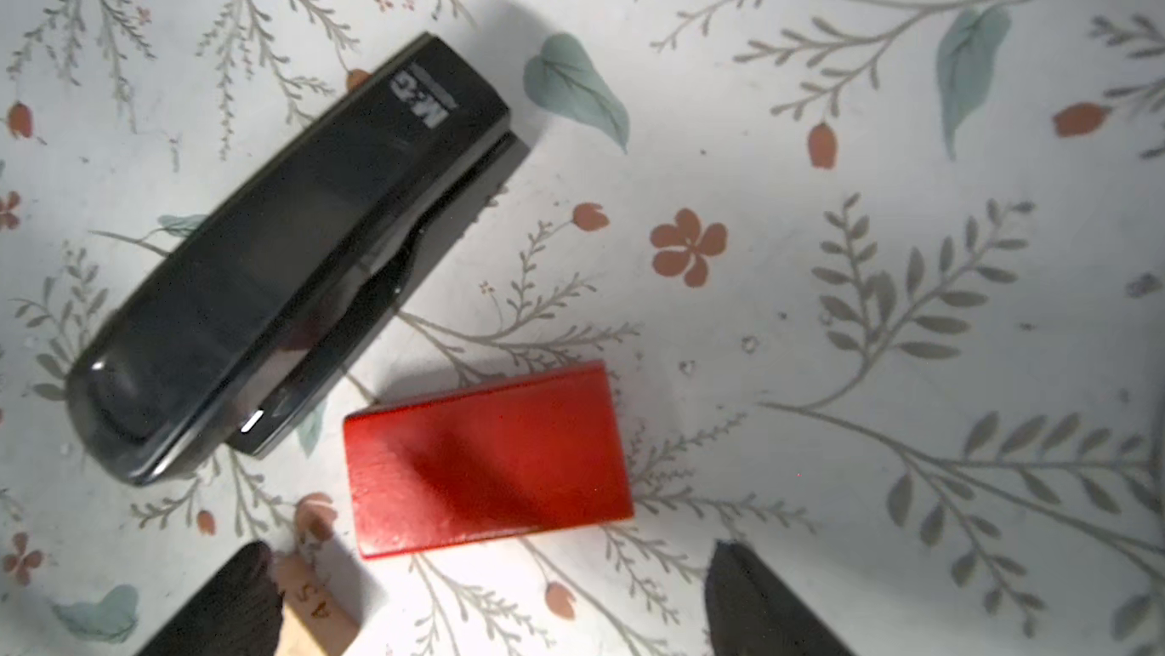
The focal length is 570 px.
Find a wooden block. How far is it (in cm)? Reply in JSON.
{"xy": [315, 632], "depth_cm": 12.7}
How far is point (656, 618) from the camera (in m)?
0.125
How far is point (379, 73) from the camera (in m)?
0.115
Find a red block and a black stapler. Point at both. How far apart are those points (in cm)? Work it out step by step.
Red block: at (502, 459), depth: about 12.0 cm
Black stapler: at (253, 313), depth: about 10.4 cm
Offset in the image plane: about 5.4 cm
Depth offset = 12.0 - 10.4 = 1.6 cm
Distance = sqrt(offset in the image plane^2 + depth offset^2) = sqrt(5.4^2 + 1.6^2) = 5.6 cm
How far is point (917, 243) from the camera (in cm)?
12.4
